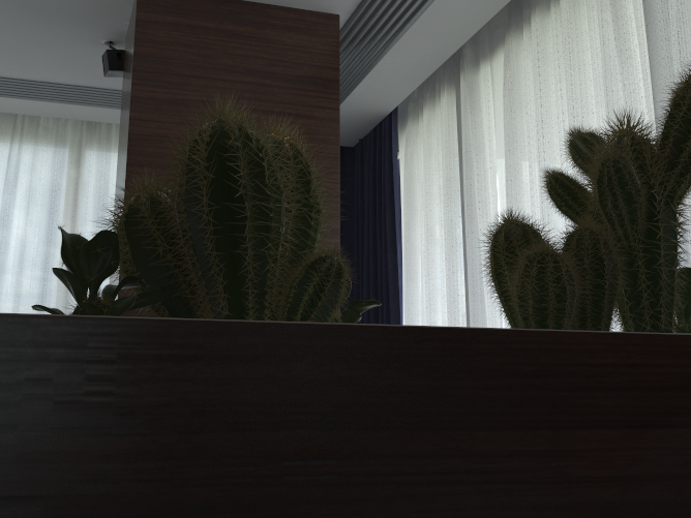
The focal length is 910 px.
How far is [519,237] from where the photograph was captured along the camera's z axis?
0.74m

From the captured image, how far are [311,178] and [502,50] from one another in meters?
3.29

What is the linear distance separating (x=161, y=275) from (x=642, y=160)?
41 cm

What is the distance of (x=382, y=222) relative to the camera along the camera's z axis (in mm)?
4769

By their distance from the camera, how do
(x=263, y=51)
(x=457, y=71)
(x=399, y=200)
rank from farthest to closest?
(x=399, y=200), (x=457, y=71), (x=263, y=51)

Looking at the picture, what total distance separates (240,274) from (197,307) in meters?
0.06

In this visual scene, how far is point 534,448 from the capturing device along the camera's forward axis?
61 centimetres

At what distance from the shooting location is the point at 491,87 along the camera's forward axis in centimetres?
390

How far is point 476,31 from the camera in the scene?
3779mm

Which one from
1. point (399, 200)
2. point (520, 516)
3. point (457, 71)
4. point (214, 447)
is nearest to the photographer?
point (214, 447)

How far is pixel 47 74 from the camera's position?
426 cm

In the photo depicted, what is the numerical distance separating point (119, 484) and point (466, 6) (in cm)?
329

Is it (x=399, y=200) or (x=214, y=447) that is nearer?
(x=214, y=447)

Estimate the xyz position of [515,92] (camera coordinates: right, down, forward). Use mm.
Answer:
(686, -671, 3621)

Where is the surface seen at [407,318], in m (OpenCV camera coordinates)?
(0.31, 0.29, 4.54)

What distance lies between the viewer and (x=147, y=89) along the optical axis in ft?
10.9

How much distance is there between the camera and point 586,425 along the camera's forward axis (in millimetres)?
623

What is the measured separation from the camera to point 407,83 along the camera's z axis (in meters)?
4.35

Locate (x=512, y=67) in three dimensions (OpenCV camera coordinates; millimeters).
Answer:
(678, -776, 3638)

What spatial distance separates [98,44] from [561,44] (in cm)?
196

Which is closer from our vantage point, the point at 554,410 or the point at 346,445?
the point at 346,445

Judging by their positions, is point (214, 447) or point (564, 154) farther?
point (564, 154)

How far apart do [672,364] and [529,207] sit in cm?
295
